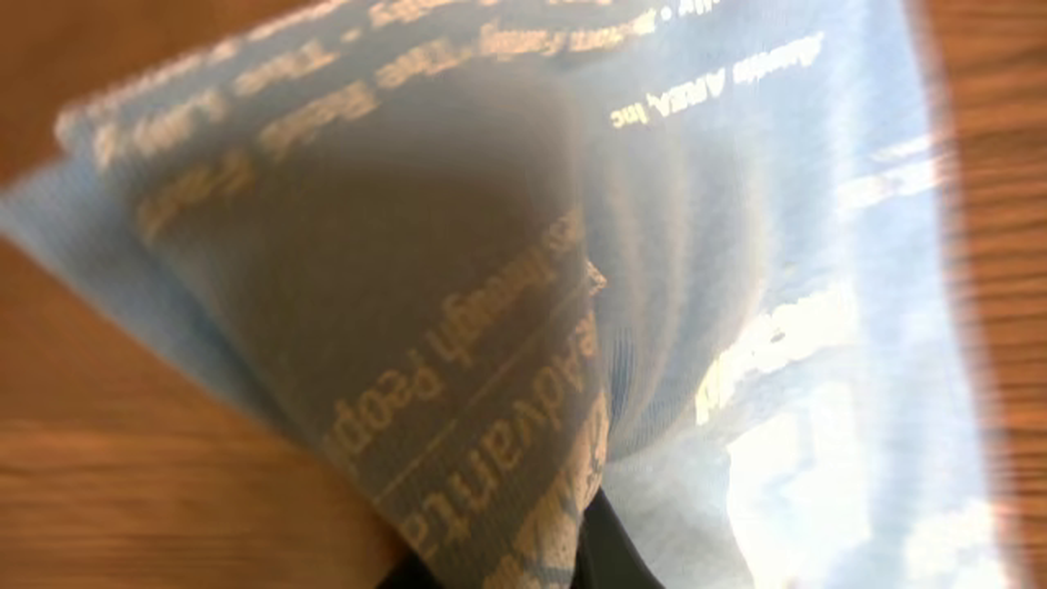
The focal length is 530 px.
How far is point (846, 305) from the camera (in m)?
0.16
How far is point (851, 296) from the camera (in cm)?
16.3
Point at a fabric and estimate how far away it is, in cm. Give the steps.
Location: (517, 236)
Endpoints: (84, 293), (944, 293)
Size in the image = 944 - 84 = 860 px
Actual size: about 26.2 cm
Depth = focal length * actual size / size in the image = 530 * 26.2 / 860 = 16.1 cm
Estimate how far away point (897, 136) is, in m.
0.16
